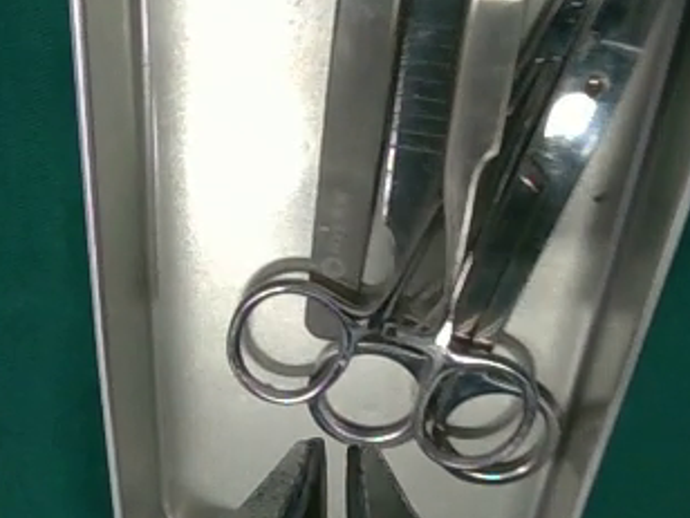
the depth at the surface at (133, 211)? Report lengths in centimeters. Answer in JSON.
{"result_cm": 16.5}
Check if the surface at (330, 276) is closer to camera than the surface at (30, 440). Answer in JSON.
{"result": true}
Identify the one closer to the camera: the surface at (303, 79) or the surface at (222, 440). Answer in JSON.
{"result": "surface at (303, 79)"}
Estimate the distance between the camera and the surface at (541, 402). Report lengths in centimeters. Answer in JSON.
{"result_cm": 17.9}
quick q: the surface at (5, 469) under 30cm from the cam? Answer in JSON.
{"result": true}
